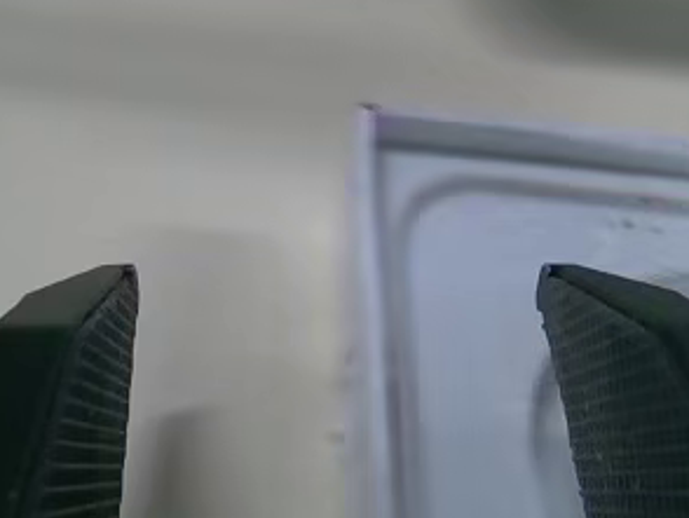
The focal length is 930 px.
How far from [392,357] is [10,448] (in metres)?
0.07

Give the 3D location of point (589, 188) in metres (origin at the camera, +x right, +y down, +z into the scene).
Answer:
(0.037, -0.011, 0.143)

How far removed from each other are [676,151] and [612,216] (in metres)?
0.02

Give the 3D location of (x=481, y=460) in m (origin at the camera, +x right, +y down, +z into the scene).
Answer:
(0.017, 0.025, 0.118)

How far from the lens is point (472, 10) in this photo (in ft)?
0.54

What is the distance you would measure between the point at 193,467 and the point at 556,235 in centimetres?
6.2

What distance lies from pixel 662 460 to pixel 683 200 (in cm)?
7.7

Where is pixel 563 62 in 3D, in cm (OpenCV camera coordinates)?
(3.7, -3.3, 15.9)

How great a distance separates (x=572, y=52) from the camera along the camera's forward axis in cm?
16.1

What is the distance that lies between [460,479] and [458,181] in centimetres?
4.6

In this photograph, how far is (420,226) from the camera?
13.5cm

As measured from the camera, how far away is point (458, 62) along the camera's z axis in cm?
15.5

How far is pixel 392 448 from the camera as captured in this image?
118 mm

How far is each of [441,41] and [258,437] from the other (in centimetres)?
7.7

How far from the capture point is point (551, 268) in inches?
4.37

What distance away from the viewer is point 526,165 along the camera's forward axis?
0.14m

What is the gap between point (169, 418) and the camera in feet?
0.38

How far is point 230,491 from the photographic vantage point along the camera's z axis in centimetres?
11.2
